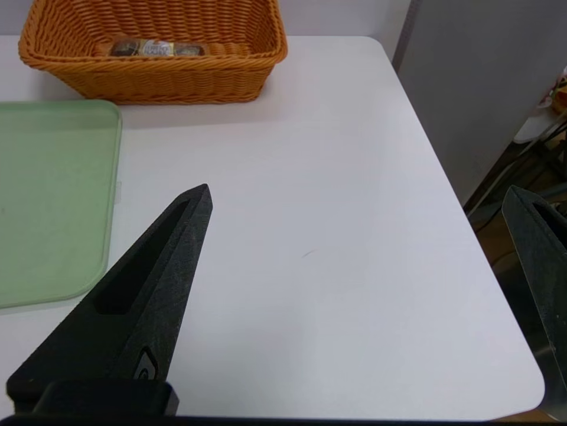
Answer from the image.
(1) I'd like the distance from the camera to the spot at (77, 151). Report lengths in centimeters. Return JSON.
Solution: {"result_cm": 47.0}
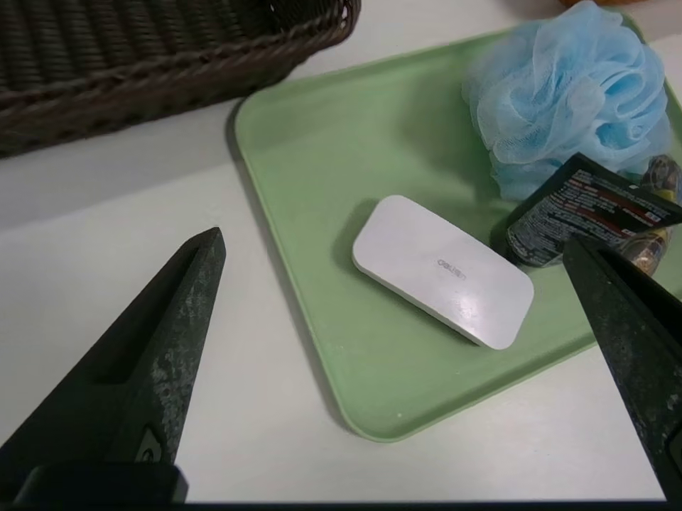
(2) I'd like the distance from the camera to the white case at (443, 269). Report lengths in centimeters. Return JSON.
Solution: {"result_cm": 30.9}
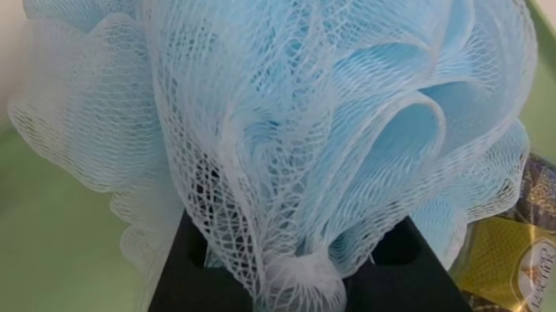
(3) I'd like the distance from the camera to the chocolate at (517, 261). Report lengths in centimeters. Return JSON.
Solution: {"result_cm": 22.5}
